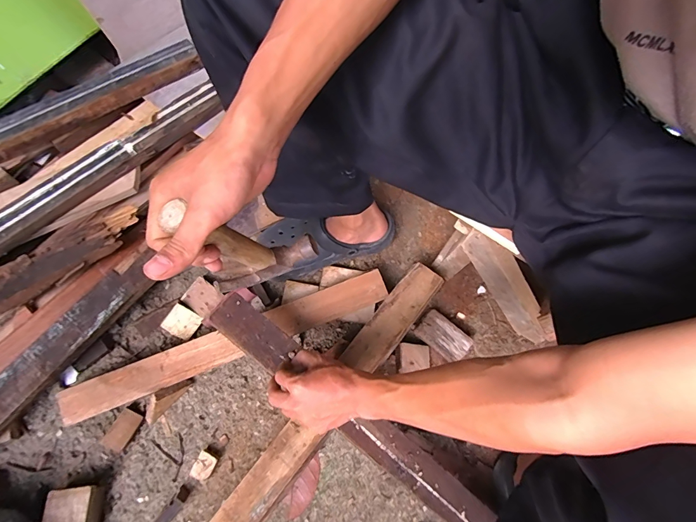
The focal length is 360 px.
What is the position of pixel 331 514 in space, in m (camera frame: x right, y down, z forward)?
(-0.026, 0.411, 0.584)

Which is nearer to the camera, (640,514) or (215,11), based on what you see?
(640,514)

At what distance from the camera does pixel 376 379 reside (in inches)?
16.24

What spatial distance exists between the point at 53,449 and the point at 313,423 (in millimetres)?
478

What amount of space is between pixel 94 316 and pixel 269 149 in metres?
0.508

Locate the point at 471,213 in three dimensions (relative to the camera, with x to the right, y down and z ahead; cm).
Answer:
(16.5, -6.3, 47.9)

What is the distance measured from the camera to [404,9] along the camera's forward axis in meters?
0.331

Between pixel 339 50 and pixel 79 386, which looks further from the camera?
pixel 79 386

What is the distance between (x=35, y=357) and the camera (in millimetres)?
567

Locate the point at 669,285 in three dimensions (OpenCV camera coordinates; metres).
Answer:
(0.260, 0.020, 0.292)

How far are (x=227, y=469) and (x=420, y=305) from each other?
42.1 centimetres

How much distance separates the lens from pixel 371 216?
62.3cm

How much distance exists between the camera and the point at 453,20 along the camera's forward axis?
1.078ft

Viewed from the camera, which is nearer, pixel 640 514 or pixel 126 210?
pixel 640 514

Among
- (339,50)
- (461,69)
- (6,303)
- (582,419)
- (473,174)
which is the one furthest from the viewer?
(6,303)

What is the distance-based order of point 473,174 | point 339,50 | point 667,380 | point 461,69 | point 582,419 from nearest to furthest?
1. point 667,380
2. point 582,419
3. point 339,50
4. point 461,69
5. point 473,174

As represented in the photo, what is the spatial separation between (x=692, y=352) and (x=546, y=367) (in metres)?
0.094

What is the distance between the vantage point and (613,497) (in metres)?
0.223

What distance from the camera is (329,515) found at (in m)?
0.583

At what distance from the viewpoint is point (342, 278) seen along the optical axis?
700mm

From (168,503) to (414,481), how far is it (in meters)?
0.389

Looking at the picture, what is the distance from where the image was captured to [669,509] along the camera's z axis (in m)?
0.204

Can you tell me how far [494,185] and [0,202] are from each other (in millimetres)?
772
